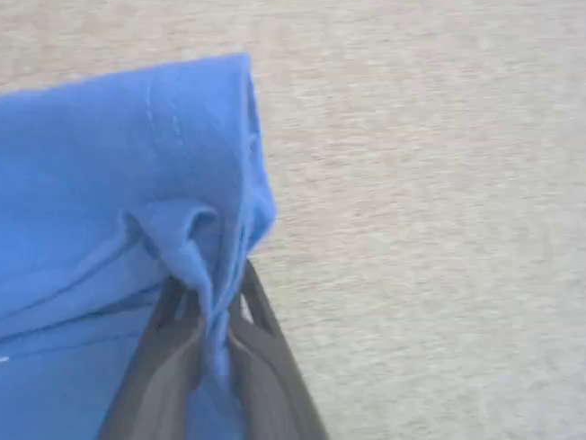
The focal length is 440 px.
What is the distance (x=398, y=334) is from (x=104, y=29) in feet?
0.47

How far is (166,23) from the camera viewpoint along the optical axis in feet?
0.49

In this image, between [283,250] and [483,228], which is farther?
[483,228]

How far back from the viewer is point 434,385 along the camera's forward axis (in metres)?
0.16

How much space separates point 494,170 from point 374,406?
0.10m

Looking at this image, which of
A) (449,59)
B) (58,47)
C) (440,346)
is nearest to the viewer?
(58,47)

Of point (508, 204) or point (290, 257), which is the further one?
point (508, 204)

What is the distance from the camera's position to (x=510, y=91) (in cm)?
19.1

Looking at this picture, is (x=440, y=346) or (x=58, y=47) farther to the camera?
(x=440, y=346)

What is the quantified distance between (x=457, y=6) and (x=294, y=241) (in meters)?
0.12

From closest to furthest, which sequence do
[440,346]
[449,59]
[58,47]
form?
[58,47] → [440,346] → [449,59]

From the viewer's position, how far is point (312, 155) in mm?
157

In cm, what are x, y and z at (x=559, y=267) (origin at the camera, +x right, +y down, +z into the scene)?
(9.4, 1.7, 18.1)

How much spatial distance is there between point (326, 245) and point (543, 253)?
82 mm

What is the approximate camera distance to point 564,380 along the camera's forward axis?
173 millimetres

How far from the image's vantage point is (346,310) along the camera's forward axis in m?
0.15

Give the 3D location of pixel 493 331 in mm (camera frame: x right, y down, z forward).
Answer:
(67, 38, 167)

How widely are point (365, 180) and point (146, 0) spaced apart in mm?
100

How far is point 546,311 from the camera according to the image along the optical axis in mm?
176

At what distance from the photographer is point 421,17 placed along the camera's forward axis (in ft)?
0.61

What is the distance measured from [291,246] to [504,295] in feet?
0.26

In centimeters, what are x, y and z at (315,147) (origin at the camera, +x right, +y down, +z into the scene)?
(0.7, -2.5, 15.8)

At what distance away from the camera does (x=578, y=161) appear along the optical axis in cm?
19.4
